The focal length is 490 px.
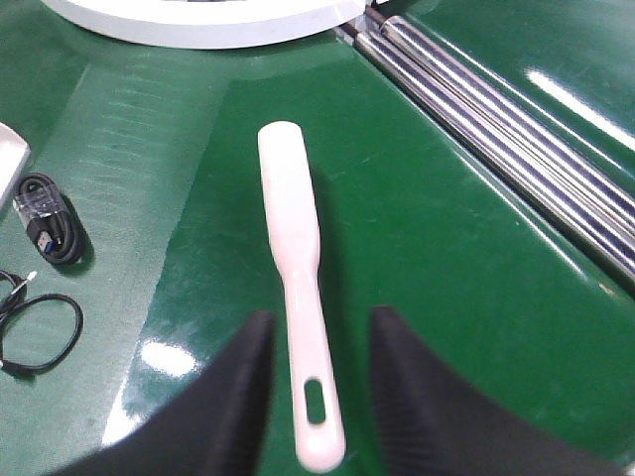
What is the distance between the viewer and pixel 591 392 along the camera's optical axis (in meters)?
0.350

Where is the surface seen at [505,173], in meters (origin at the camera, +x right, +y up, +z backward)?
(0.179, 0.047, -0.468)

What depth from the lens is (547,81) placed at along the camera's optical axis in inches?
21.30

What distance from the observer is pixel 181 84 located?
1.738 feet

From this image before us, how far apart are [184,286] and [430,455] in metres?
0.352

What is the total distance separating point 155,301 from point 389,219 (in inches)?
8.17

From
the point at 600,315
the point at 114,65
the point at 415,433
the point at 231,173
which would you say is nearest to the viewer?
the point at 415,433

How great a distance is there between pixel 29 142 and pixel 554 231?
49.6 centimetres

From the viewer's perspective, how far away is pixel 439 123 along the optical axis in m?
0.513

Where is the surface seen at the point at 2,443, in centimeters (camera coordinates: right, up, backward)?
(-20.9, -14.8, -32.8)

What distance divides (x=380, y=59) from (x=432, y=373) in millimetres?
523

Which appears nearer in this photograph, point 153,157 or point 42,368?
point 42,368

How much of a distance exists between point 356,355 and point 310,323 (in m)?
0.079

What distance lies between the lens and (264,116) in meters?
0.506

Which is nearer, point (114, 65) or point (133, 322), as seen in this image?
point (133, 322)

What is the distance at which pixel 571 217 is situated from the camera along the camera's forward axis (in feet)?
1.437

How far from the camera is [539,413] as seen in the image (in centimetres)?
34.3

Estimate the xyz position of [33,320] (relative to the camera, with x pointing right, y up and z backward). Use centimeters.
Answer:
(-21.7, -7.5, -37.9)

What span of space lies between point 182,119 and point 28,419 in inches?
11.69

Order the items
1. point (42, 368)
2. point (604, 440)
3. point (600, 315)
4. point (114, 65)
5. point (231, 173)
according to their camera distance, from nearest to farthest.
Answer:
point (604, 440), point (42, 368), point (600, 315), point (231, 173), point (114, 65)

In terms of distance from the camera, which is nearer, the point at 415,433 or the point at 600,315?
the point at 415,433

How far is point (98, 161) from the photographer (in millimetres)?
470

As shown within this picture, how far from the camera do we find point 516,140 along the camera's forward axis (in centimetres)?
49.0
